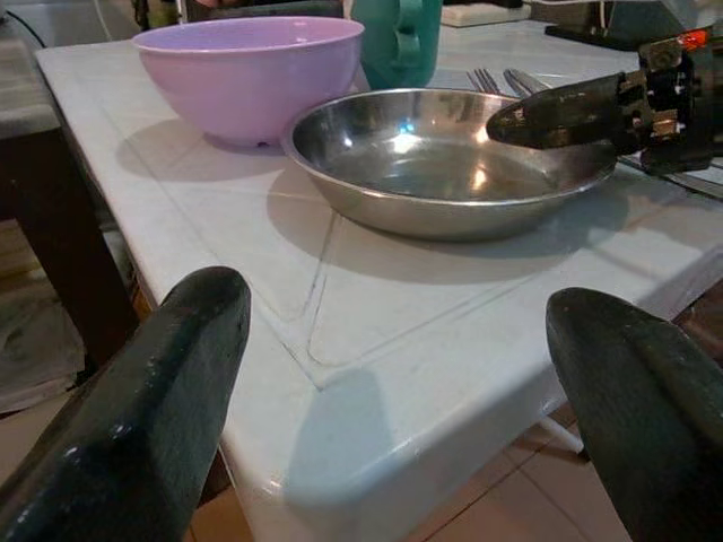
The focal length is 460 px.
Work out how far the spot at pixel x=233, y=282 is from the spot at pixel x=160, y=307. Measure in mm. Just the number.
16

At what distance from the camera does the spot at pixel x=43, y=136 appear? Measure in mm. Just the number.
397

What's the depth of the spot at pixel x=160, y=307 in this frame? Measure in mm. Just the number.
79

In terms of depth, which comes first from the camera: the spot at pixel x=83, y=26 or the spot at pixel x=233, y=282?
spot at pixel x=233, y=282

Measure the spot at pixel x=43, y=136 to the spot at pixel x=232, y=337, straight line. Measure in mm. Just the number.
419

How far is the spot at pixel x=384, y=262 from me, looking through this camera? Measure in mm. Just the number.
194

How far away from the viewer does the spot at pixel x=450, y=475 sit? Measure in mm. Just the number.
142

